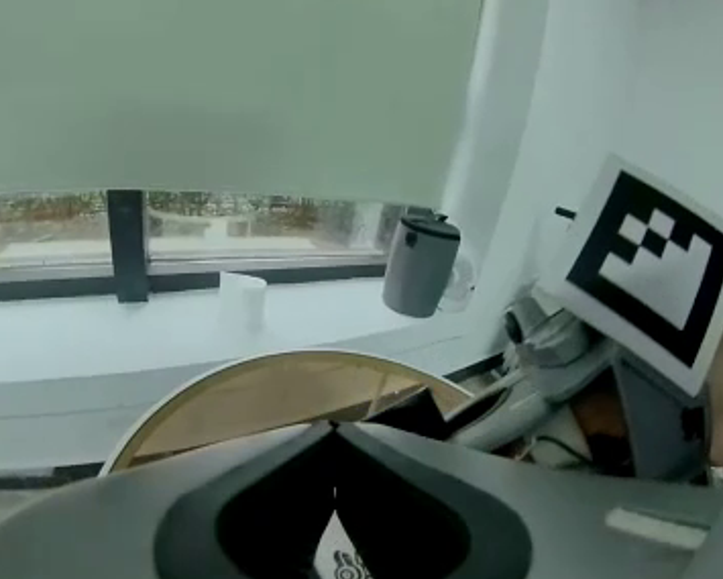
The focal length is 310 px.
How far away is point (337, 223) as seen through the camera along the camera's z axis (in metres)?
1.100

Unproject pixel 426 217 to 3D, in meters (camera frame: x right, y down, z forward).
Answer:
(0.201, -0.221, 0.921)

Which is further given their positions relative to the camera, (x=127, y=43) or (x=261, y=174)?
(x=261, y=174)

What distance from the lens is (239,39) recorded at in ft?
1.597

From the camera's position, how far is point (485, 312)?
43.84 inches

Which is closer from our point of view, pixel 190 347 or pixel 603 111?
pixel 190 347

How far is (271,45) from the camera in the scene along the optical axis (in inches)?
20.73

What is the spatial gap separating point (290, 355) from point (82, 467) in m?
0.590

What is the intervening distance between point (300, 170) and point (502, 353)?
1.240m

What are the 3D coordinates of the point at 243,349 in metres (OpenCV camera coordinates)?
(-0.251, 0.131, 0.624)

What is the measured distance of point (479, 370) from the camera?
4.400ft

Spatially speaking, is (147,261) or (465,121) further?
(465,121)

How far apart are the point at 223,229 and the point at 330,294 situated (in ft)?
1.281

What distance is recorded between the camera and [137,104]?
17.51 inches

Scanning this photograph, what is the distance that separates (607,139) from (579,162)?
12.30 inches

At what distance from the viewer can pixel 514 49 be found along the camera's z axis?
2.415 ft

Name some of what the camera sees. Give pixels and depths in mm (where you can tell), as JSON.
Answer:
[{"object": "grey jug", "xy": [416, 266], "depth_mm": 866}, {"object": "round glass-topped table", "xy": [263, 384]}]

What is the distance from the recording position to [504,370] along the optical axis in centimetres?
140.1
